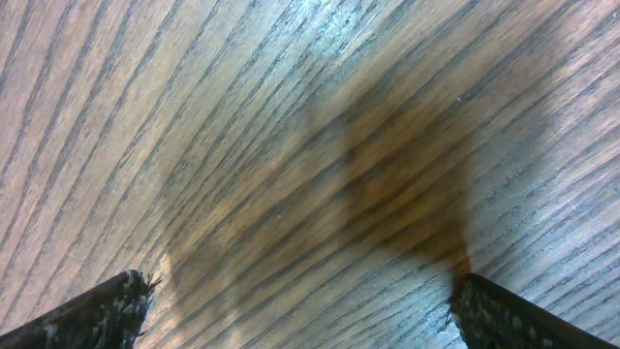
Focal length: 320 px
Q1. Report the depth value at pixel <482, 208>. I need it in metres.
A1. 0.09m

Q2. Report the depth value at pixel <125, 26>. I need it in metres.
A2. 0.09m

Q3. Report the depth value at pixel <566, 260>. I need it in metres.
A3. 0.09m

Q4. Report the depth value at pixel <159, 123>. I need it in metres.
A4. 0.10m

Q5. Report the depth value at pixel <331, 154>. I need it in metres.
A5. 0.09m

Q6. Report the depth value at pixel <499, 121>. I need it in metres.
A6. 0.08m

